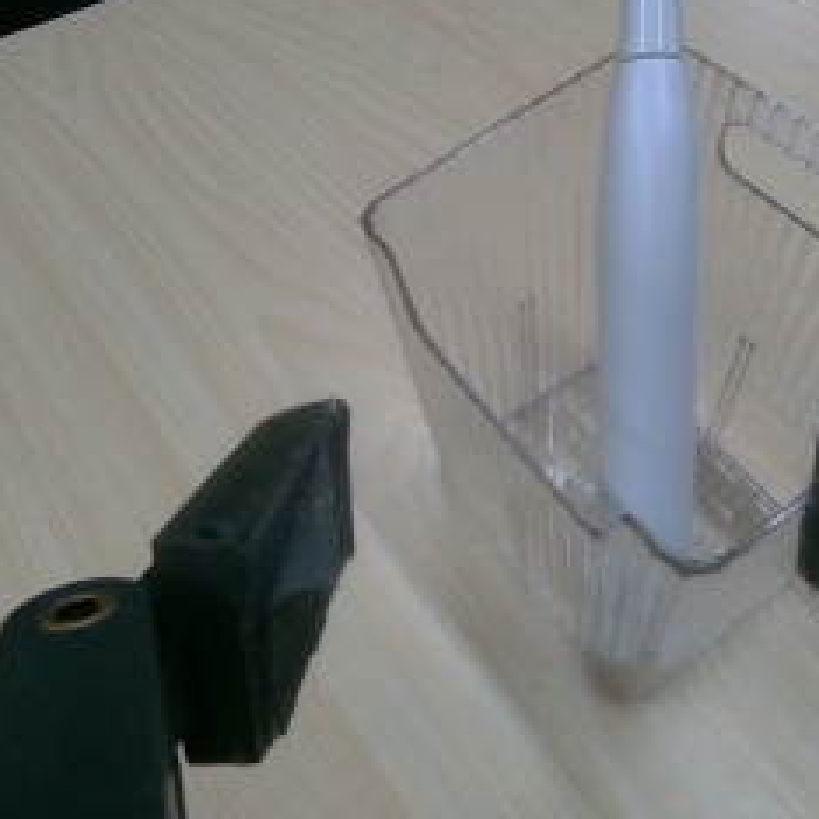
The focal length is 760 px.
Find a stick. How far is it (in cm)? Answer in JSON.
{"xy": [645, 313], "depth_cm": 17.2}
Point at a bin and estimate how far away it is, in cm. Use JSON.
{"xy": [505, 274], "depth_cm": 21.1}
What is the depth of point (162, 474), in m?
0.25
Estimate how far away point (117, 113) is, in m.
0.37
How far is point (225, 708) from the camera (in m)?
0.07
